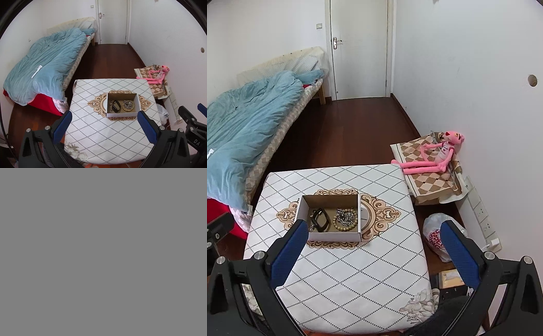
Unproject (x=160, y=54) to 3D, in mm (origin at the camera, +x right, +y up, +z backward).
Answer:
(774, 465, -821)

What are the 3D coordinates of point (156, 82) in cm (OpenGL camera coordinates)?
(66.1, 7.5, -84.0)

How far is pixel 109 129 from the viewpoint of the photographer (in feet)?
1.253

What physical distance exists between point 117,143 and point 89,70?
1.280 meters

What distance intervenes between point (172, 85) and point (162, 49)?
494 millimetres

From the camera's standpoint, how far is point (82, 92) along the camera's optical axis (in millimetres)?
539

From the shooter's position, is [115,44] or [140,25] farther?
[115,44]

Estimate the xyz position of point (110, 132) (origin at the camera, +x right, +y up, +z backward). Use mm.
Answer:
(35, -235, -369)

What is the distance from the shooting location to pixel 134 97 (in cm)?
46.4

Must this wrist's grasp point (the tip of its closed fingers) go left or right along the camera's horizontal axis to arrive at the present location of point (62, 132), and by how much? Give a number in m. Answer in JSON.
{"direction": "left", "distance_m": 0.051}

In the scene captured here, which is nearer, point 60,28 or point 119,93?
point 119,93

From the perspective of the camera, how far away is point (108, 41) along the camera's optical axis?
218.7cm

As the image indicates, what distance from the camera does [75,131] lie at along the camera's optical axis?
0.372m

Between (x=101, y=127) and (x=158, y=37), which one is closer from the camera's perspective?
(x=101, y=127)

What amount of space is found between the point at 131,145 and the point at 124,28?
256.2 centimetres

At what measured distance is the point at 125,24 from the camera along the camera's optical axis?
1699 millimetres

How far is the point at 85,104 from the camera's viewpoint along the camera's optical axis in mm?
481

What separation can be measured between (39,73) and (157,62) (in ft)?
4.533

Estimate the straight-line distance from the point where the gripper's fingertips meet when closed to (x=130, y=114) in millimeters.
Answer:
306

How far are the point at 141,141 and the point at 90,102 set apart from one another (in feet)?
1.277

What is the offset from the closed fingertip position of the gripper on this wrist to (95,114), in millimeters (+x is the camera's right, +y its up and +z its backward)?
(-50, -120, -306)

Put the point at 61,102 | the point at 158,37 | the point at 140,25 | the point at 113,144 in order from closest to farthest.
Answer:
the point at 113,144 < the point at 61,102 < the point at 158,37 < the point at 140,25

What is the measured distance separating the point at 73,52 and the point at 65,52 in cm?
9.1

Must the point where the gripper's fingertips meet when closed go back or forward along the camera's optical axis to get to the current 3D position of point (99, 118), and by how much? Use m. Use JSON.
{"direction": "forward", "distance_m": 0.291}

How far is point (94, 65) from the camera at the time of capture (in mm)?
1500

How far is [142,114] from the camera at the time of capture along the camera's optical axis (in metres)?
0.096

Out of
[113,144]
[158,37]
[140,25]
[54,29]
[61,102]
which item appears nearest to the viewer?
[113,144]
